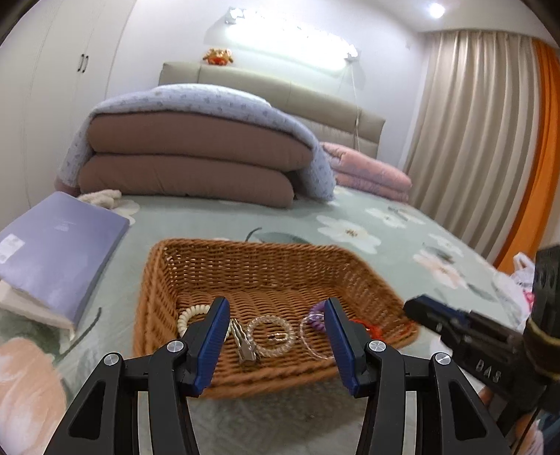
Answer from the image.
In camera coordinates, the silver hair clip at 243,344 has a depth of 19.5 centimetres.
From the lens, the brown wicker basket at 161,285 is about 20.1 centimetres away.
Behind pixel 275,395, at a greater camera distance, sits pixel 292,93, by 132.4 centimetres.
